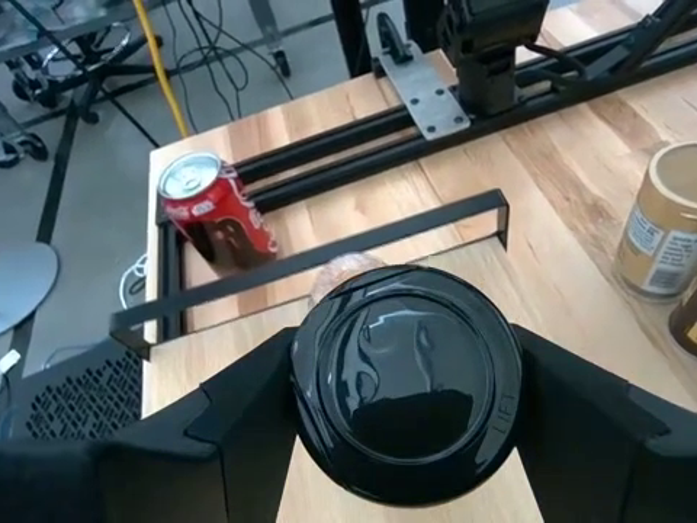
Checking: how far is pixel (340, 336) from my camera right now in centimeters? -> 8.6 cm
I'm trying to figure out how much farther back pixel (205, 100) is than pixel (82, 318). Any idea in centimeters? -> 59.2 cm
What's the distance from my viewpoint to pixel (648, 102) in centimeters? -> 47.6 cm
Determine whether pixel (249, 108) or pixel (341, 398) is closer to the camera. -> pixel (341, 398)
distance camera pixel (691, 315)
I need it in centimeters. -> 30.1 cm
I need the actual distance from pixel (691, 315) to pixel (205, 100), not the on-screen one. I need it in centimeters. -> 216.2 cm
